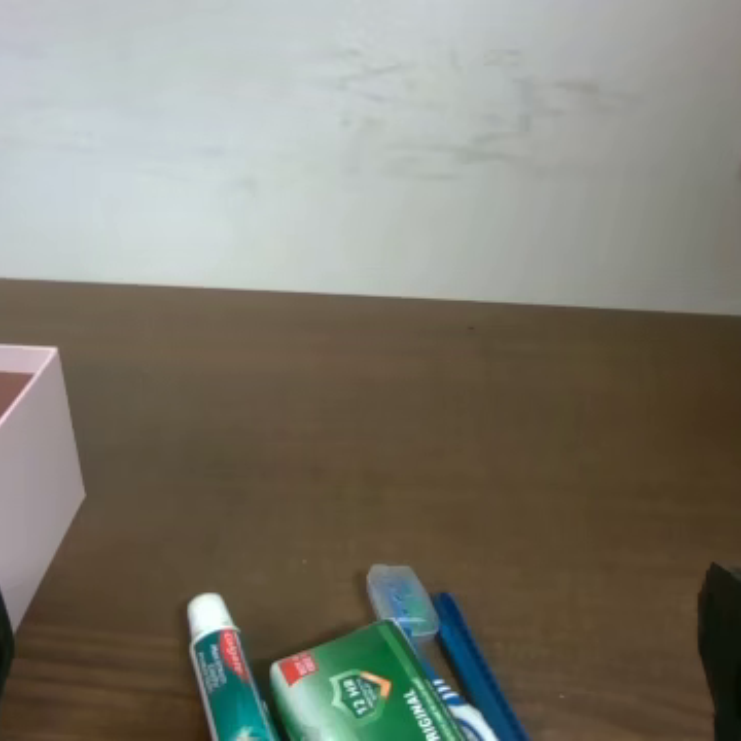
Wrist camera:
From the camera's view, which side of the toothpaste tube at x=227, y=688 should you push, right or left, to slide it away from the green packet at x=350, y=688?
right
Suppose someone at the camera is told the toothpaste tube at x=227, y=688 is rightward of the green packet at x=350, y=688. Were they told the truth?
no
